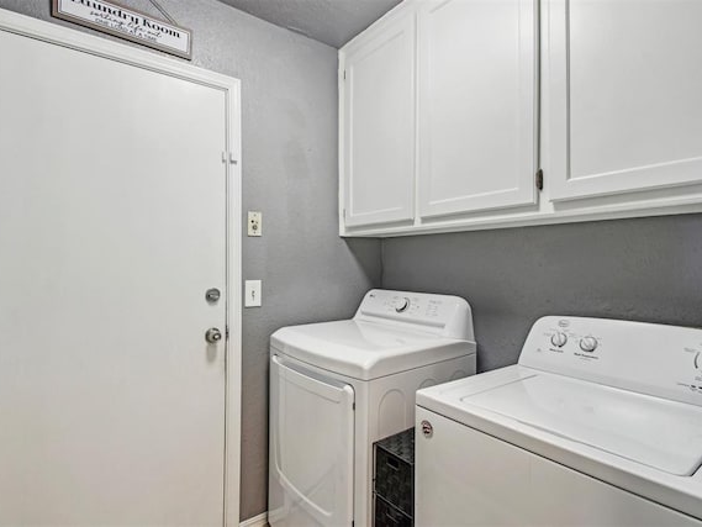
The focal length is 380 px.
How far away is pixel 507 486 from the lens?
0.88 metres

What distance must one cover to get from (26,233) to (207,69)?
968 mm

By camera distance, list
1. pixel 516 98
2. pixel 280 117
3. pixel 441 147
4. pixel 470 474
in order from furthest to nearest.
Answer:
pixel 280 117 → pixel 441 147 → pixel 516 98 → pixel 470 474

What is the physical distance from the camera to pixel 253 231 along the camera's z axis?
1.83m

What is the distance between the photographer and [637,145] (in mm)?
1016

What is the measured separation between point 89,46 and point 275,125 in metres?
0.78

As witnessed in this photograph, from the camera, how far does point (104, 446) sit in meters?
1.45

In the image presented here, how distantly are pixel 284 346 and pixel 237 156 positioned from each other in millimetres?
884

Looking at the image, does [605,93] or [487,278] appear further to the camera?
[487,278]

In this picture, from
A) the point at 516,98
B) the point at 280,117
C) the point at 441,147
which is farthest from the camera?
the point at 280,117

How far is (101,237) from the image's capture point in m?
1.44

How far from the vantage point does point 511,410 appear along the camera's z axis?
1.00m

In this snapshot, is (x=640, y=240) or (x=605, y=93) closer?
(x=605, y=93)

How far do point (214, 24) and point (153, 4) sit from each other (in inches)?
9.6

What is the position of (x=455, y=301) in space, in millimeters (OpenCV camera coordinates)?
(469, 171, 1731)

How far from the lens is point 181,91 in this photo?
1.61 meters

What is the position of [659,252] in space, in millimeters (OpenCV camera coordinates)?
(1002, -36, 1263)

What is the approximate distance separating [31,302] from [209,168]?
817 mm

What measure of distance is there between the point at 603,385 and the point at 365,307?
1182 millimetres

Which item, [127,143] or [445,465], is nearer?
[445,465]

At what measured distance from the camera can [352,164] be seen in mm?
2012

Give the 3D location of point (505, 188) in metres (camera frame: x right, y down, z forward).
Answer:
(0.52, -0.26, 1.31)

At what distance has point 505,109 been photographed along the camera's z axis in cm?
130
